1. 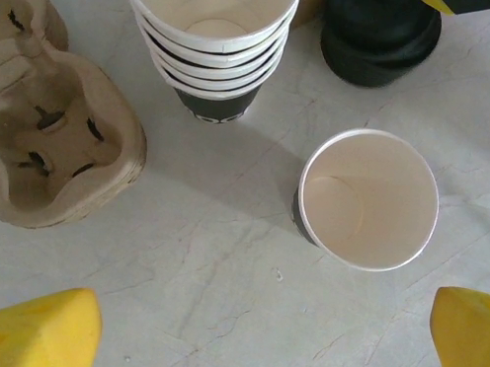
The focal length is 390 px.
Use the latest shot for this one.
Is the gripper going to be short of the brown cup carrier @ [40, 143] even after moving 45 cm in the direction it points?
No
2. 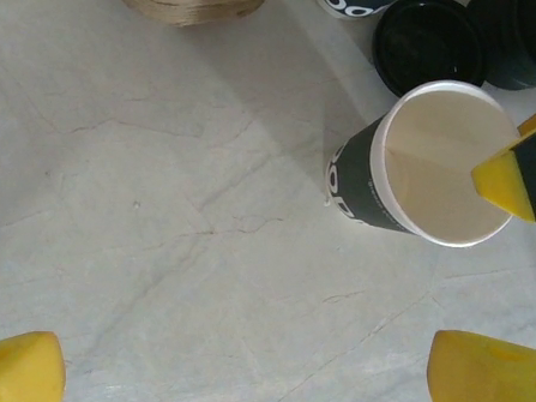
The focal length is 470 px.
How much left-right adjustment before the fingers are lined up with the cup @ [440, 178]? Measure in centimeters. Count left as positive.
-11.9
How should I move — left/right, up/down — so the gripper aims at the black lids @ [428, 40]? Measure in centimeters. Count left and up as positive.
-14.8, 0.8
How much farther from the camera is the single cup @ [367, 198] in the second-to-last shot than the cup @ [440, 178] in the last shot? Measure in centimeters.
5.3
